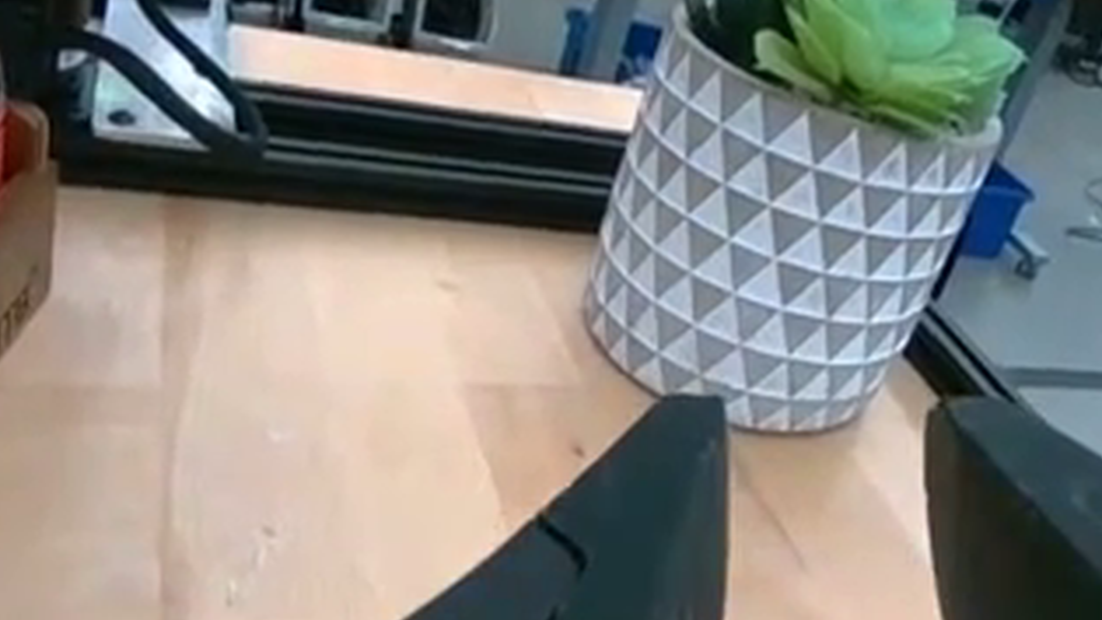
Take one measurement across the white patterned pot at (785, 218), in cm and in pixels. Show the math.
True size ≈ 11.9 cm
Edges: (618, 187), (928, 298)
Apparent size = sqrt((928 - 618)^2 + (298 - 187)^2) = 329 px
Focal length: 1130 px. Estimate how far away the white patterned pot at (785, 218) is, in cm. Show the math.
Depth = focal length * true size / apparent size = 1130 * 11.9 / 329 = 40.9 cm
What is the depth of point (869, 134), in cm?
36.1
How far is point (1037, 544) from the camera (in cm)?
7.6
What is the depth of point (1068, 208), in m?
3.38
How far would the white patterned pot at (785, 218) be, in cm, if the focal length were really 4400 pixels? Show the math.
Depth = focal length * true size / apparent size = 4400 * 11.9 / 329 = 159.1 cm
